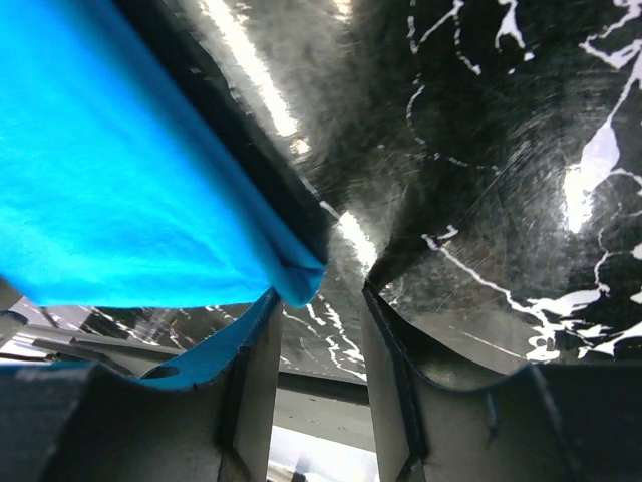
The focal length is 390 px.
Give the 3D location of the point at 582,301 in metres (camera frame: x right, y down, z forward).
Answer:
(0.075, 0.016, 0.113)

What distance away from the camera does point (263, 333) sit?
103 millimetres

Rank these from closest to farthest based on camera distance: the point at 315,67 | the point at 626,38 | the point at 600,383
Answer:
the point at 600,383
the point at 626,38
the point at 315,67

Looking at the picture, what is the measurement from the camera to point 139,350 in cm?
38.3

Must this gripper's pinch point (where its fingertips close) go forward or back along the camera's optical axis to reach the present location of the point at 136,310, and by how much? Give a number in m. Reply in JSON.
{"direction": "forward", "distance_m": 0.129}

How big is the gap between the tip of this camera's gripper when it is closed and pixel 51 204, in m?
0.113

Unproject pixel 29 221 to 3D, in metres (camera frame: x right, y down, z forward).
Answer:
(-0.132, -0.011, 0.173)

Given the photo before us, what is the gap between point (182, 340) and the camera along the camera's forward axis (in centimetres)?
29.9

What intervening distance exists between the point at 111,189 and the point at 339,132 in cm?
8.5

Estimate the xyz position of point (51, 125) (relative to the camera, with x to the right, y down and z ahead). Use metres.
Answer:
(-0.082, -0.036, 0.116)

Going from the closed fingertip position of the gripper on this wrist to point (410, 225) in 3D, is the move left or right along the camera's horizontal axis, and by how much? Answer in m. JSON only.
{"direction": "right", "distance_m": 0.026}

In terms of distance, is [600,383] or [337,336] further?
[337,336]

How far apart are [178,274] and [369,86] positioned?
0.383 feet

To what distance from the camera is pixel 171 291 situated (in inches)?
6.96

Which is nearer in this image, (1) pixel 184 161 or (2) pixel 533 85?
(2) pixel 533 85

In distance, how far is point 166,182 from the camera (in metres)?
0.119

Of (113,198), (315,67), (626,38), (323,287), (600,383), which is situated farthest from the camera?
(323,287)

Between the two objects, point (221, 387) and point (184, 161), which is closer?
point (221, 387)

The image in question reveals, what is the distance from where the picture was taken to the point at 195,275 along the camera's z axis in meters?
0.160

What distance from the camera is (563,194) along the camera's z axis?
3.46 inches

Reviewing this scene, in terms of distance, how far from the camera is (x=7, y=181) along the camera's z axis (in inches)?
5.91

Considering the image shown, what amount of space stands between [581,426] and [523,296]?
0.324 feet

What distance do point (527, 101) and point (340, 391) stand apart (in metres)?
0.234

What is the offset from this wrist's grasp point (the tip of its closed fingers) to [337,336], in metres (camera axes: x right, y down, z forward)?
(0.008, 0.025, 0.043)

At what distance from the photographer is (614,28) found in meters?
0.062

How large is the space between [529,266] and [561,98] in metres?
0.052
